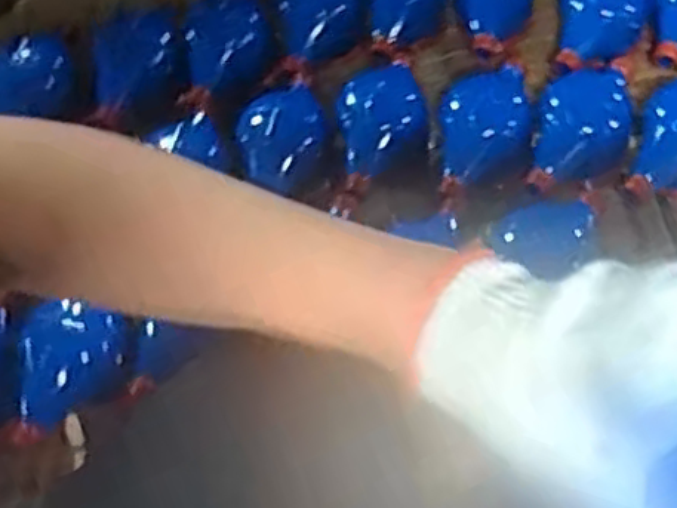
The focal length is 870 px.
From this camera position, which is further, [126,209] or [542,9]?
[542,9]

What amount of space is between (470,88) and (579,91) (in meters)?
0.097

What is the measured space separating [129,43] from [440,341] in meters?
0.686

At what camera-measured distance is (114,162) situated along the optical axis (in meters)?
0.343

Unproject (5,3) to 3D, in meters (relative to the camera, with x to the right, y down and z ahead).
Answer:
(-0.377, -0.290, 1.091)

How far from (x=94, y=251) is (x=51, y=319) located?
0.414 metres

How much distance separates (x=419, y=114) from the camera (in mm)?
781

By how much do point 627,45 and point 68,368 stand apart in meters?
0.567

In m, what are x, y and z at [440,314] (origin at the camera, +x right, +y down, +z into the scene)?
(0.036, 0.021, 0.301)

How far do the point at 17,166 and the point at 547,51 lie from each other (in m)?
0.630

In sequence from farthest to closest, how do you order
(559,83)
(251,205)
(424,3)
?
1. (424,3)
2. (559,83)
3. (251,205)

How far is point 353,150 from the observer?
2.659ft

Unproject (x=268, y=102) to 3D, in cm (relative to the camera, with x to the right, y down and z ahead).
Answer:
(-5.9, -13.5, 80.1)

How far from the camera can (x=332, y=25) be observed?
0.871 metres

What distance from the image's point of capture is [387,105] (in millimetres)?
784

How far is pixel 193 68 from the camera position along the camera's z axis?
88.3 cm

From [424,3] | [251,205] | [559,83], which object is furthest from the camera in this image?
[424,3]

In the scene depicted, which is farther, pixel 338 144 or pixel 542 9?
pixel 542 9

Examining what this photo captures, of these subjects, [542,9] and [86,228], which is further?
[542,9]

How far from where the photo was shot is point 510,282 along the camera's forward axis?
1.014 feet

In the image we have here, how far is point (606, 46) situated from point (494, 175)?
17.8 cm

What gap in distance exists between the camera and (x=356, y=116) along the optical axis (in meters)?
0.801

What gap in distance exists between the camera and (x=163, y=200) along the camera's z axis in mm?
341
